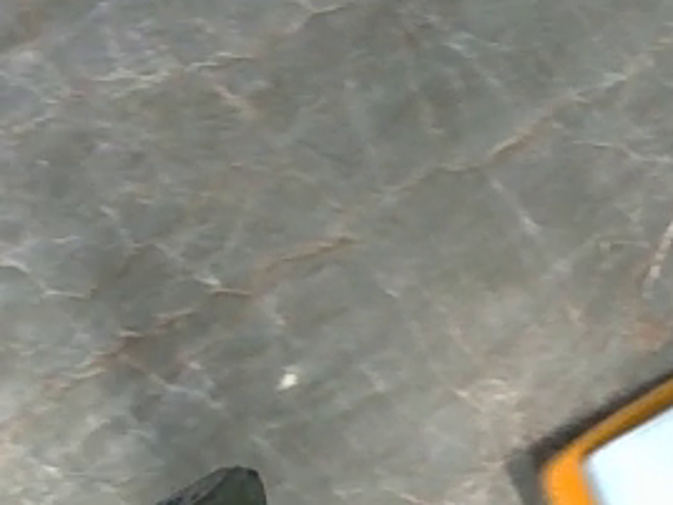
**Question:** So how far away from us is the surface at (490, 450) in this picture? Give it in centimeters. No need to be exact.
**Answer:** ~31 centimeters

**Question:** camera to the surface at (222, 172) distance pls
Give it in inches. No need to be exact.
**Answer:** ~12 inches

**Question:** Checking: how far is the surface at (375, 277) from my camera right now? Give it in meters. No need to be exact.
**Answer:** ~0.31 meters

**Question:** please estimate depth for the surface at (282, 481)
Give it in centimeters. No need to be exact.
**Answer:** ~30 centimeters

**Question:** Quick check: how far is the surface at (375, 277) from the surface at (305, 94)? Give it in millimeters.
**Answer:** ~53 millimeters

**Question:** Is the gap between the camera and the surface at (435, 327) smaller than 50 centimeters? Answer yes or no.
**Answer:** Yes

